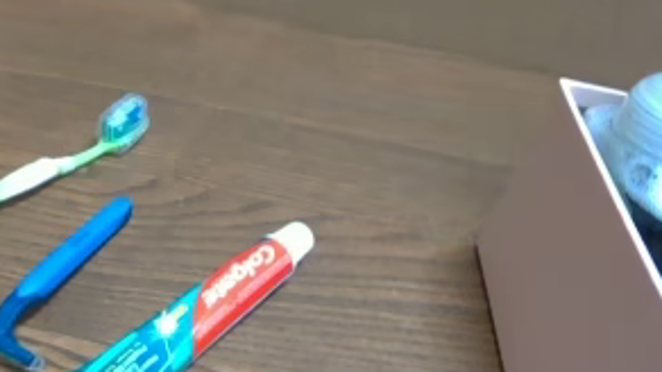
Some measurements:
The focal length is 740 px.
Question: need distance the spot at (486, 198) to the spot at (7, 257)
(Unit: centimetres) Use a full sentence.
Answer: A straight line from the spot at (486, 198) to the spot at (7, 257) would be 28.1 cm long.

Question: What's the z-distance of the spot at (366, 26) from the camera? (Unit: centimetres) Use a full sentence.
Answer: From where the picture was taken, the spot at (366, 26) is about 61.9 cm away.

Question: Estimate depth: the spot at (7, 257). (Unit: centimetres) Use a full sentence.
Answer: The z-distance from the camera to the spot at (7, 257) is 31.7 cm.

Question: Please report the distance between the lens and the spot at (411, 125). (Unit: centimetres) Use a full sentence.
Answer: The camera is separated from the spot at (411, 125) by 51.7 cm.

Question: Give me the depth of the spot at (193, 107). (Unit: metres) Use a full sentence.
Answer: The camera is separated from the spot at (193, 107) by 0.467 m.

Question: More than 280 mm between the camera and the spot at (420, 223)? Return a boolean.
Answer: True

